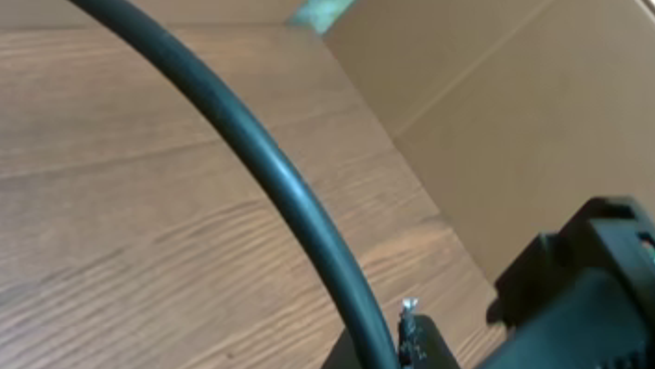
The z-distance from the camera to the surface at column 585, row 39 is 76cm.
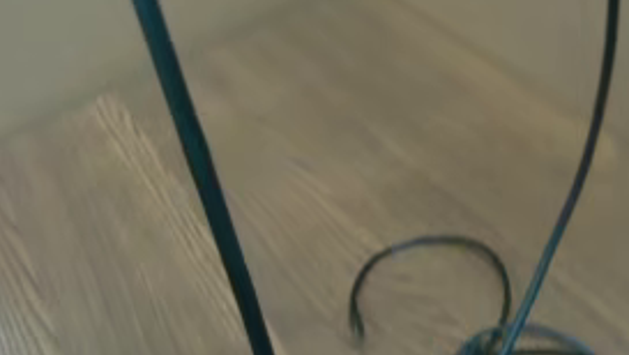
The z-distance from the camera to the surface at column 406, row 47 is 92cm.
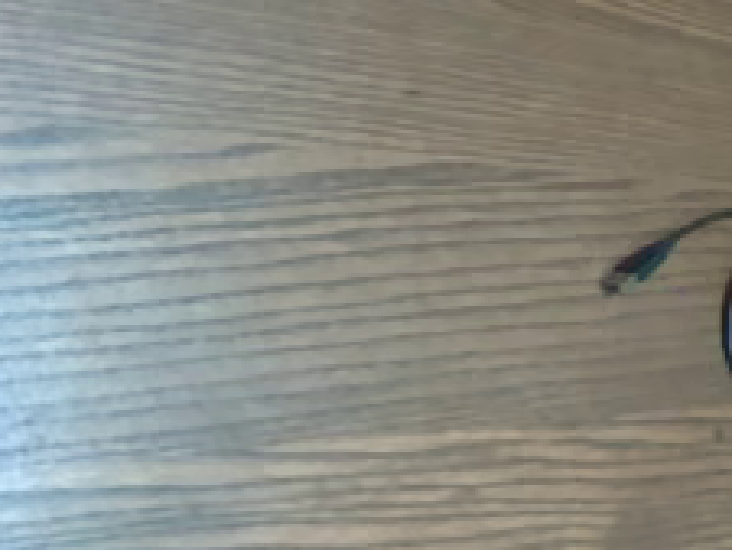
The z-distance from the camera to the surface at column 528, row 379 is 48cm.
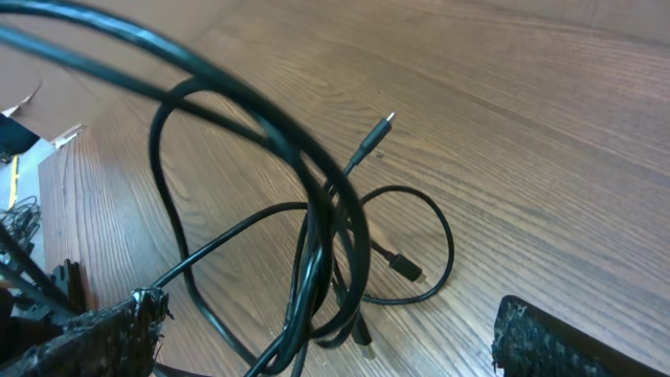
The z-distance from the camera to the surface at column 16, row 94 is 71cm.
